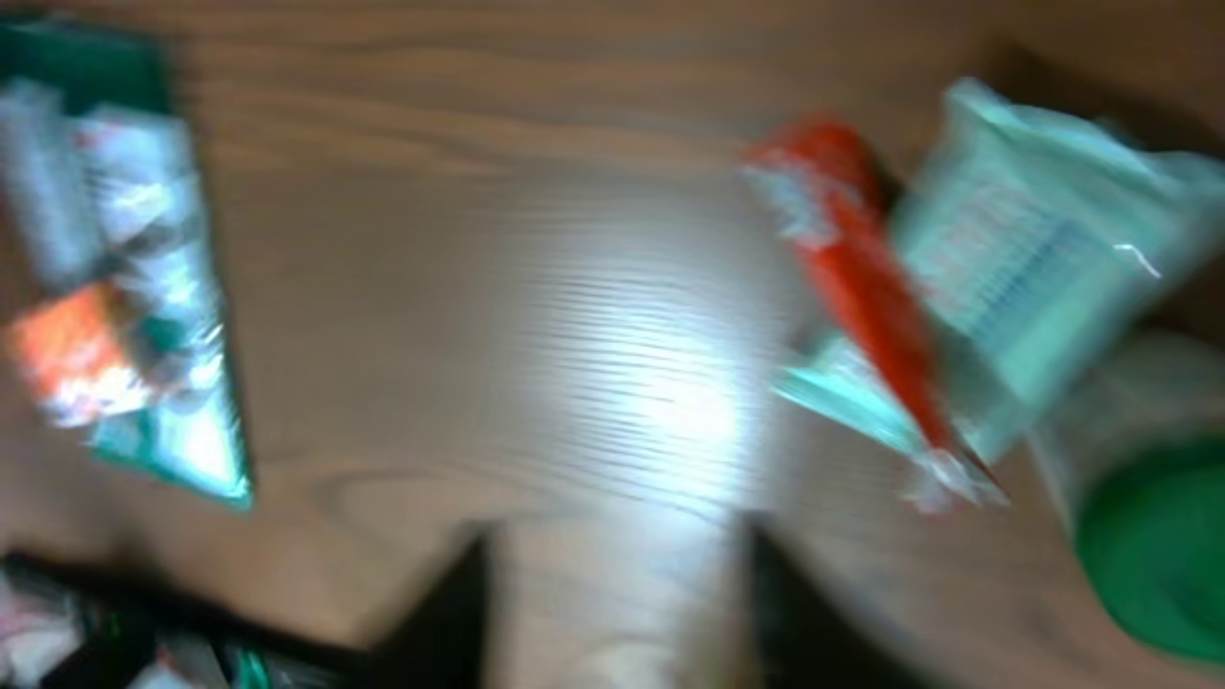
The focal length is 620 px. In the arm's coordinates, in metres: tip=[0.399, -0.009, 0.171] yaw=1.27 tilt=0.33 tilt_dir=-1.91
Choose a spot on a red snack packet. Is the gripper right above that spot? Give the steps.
Red snack packet: pixel (810, 169)
Where the gripper would land: (754, 259)
Error right in the picture ~ 0.018 m
Error up in the picture ~ 0.038 m
Picture right, in the arm's axes = (cos(yaw), sin(yaw)) = (cos(1.27), sin(1.27)) = (0.296, 0.955)
Picture up, in the arm's axes = (-sin(yaw), cos(yaw)) = (-0.955, 0.296)
Move = error right * picture right + error up * picture up = 0.018 * (0.296, 0.955) + 0.038 * (-0.955, 0.296) = (-0.031, 0.028) m
New position = tip + move = (0.399, -0.009) + (-0.031, 0.028) = (0.368, 0.019) m
Distance to move = sqrt((-0.031)**2 + 0.028**2) = 0.042 m
Lined up (within 0.02 m)? 0.042 >= 0.02, so no
